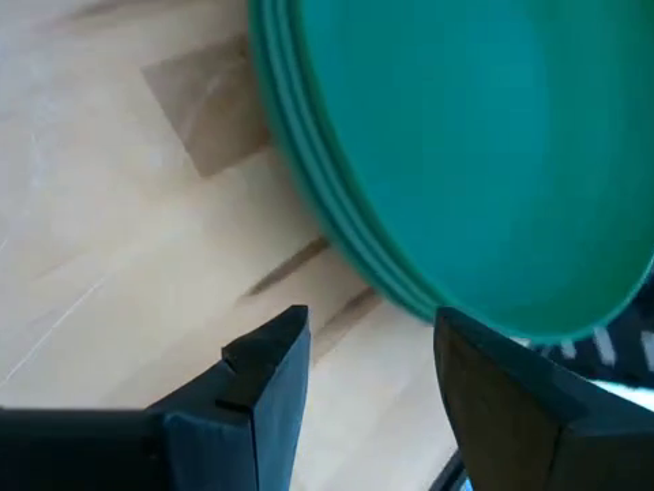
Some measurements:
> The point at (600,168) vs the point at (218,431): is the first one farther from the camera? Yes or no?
yes
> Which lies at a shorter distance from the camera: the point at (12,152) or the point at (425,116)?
the point at (12,152)
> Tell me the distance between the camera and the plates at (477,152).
approx. 23.3 cm
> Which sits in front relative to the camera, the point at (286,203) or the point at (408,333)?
the point at (286,203)
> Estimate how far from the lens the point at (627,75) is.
approx. 25.7 cm
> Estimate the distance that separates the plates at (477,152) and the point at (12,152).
approx. 20.3 cm
